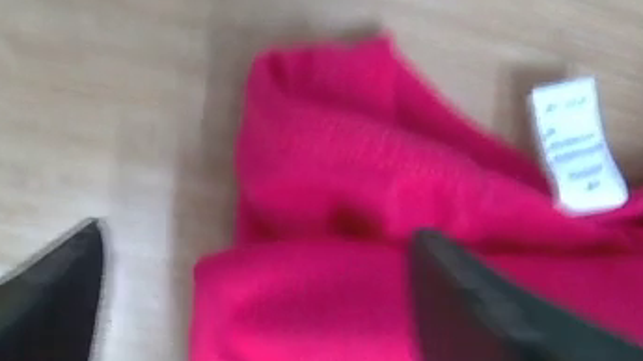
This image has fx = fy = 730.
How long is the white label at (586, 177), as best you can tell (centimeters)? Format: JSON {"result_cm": 4.1}
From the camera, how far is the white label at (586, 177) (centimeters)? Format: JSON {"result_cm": 22.3}
